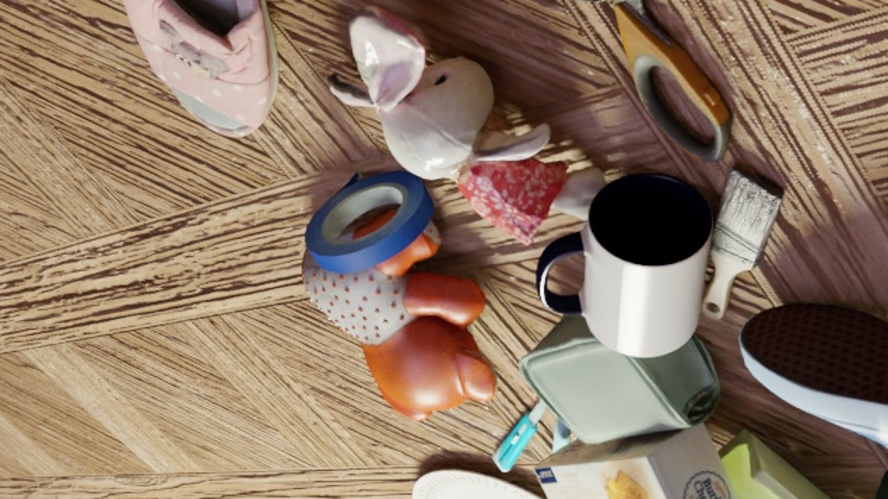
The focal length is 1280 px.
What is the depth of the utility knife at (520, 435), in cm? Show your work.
Opposite edges: (543, 401), (497, 467)
True size parallel to the image plane ≈ 7.2 cm
Size in pixels = √((543 - 497)² + (467 - 401)²) = 80 px
Distance = focal length · true size / size in pixels = 1280 · 7.2 / 80 = 115.2 cm
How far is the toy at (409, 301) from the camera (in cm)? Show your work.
Opposite edges: (350, 221), (485, 402)
True size parallel to the image plane ≈ 17.9 cm
Size in pixels = √((485 - 350)² + (402 - 221)²) = 226 px
Distance = focal length · true size / size in pixels = 1280 · 17.9 / 226 = 101.4 cm
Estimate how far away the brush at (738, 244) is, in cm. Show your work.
Opposite edges: (759, 179), (713, 318)
True size parallel to the image plane ≈ 9.6 cm
Size in pixels = √((759 - 713)² + (318 - 179)²) = 146 px
Distance = focal length · true size / size in pixels = 1280 · 9.6 / 146 = 84.2 cm
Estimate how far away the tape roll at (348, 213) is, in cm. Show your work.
Opposite edges: (320, 267), (417, 177)
True size parallel to the image plane ≈ 9.6 cm
Size in pixels = √((417 - 320)² + (267 - 177)²) = 132 px
Distance = focal length · true size / size in pixels = 1280 · 9.6 / 132 = 93.1 cm
